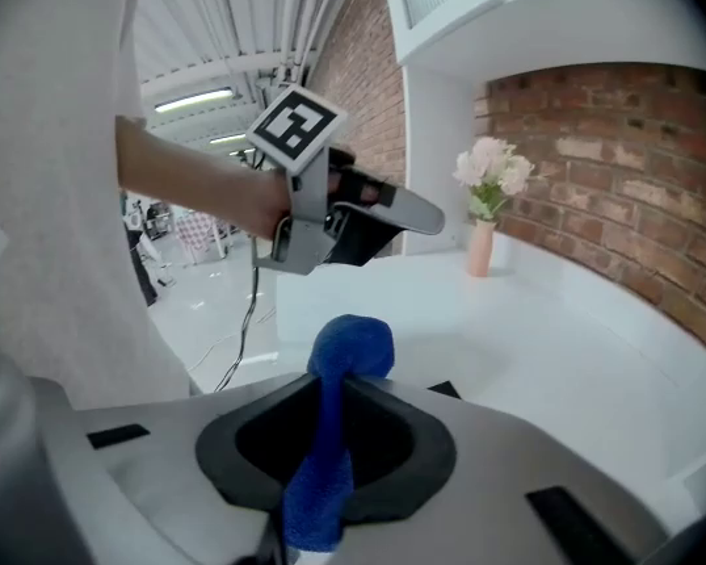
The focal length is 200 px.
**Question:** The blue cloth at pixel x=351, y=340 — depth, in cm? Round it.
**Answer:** ~11 cm

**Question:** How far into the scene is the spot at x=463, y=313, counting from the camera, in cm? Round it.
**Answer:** ~33 cm

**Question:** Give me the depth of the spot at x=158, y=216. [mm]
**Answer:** ~2955 mm

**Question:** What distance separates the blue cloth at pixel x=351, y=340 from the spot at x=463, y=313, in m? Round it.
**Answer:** ~0.30 m

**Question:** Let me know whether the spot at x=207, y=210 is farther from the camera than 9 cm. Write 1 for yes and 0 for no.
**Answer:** 1

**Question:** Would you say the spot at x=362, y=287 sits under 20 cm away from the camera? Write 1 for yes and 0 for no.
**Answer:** 0

